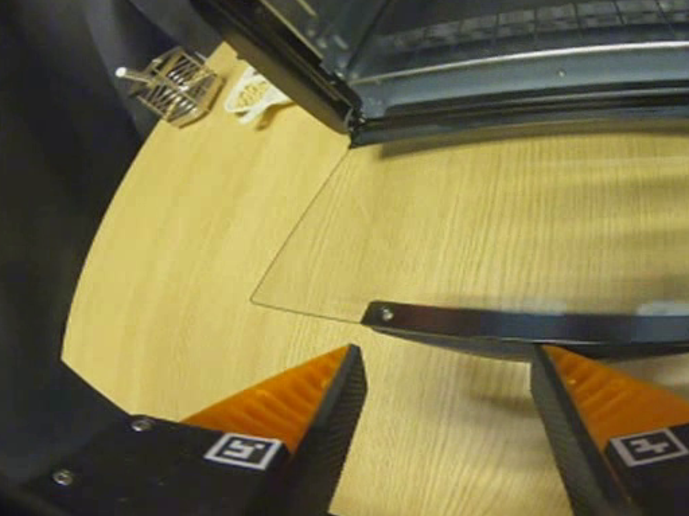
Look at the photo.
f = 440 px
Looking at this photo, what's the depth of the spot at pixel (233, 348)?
It's roughly 0.372 meters from the lens.
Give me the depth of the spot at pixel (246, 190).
The camera is 0.441 meters from the spot at pixel (246, 190).
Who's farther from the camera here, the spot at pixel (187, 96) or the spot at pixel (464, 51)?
The spot at pixel (187, 96) is further.
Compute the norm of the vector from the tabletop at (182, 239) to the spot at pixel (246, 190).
approx 0.112 meters
